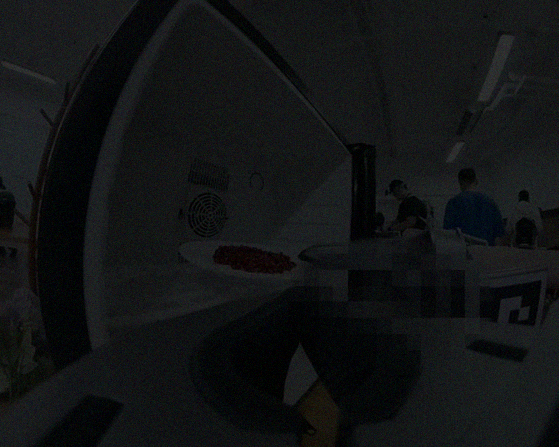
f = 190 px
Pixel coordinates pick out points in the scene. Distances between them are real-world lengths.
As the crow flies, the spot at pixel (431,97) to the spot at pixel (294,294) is 403.2cm.
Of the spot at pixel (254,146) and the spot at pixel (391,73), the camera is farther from the spot at pixel (391,73).
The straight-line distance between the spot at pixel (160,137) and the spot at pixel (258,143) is 16.5cm.
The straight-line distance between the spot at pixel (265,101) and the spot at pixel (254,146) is 13.3cm.
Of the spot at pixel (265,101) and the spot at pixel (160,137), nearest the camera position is the spot at pixel (265,101).
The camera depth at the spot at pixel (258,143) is 32.0cm.
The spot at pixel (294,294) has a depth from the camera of 10.3cm.
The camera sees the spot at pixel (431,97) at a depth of 225.4cm.
